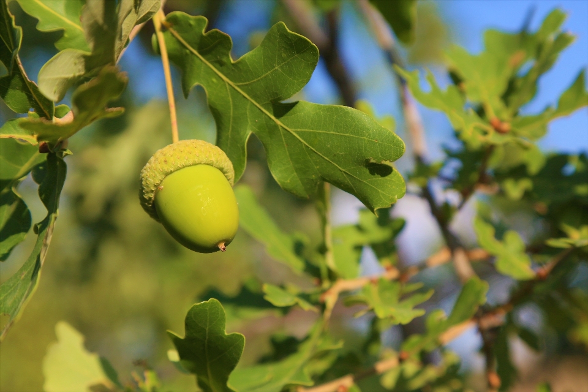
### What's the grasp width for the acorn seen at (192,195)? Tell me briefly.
The acorn seen at (192,195) has a width of 22 millimeters.

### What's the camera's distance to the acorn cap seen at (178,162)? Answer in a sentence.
The acorn cap seen at (178,162) appears at a camera distance of 167 millimeters.

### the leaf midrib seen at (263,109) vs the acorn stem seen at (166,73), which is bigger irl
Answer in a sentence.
When the leaf midrib seen at (263,109) is compared to the acorn stem seen at (166,73), the one with the greater longest dimension is the leaf midrib.

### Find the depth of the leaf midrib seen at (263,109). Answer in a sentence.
The leaf midrib seen at (263,109) appears at a camera distance of 169 millimeters.

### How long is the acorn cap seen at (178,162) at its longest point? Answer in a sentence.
Measured end to end, the acorn cap seen at (178,162) is approximately 22 millimeters.

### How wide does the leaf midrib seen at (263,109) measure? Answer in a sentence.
The span of the leaf midrib seen at (263,109) from edge to edge is 1 millimeter.

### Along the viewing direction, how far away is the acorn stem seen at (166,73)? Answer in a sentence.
From the lens, the acorn stem seen at (166,73) is about 163 millimeters away.

